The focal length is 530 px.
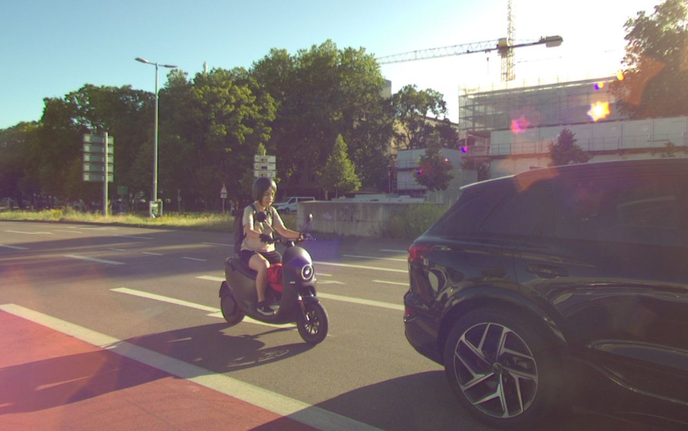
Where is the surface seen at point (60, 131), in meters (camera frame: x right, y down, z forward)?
(-42.38, -12.21, 80.97)

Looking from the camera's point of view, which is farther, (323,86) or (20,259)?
(323,86)

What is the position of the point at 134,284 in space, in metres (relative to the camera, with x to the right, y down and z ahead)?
(-3.65, 1.15, 9.52)

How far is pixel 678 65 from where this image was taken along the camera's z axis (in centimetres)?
4939

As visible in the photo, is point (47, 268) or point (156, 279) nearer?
point (156, 279)

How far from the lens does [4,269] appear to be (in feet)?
39.1

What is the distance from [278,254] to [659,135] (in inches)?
1845

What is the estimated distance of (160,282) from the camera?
9699 mm

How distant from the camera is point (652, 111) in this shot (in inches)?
2007

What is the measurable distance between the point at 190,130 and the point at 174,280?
57.5m

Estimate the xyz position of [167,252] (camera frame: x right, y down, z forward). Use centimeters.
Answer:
(-486, 97, 1494)

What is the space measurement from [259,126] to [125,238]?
150 feet

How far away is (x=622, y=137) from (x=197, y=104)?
45541mm

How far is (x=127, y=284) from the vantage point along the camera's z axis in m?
9.51

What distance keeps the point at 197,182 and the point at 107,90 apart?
20.1m

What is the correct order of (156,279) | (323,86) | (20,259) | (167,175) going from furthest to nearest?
(323,86) > (167,175) > (20,259) > (156,279)

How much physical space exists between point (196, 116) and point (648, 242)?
205ft

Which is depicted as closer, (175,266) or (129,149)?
(175,266)

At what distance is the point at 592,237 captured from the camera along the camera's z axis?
3.00m

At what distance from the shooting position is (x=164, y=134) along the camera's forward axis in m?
63.1

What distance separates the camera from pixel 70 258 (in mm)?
13692

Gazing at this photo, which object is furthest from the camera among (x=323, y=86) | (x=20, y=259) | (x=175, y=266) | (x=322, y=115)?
(x=323, y=86)

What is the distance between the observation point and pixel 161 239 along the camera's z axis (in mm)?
19322
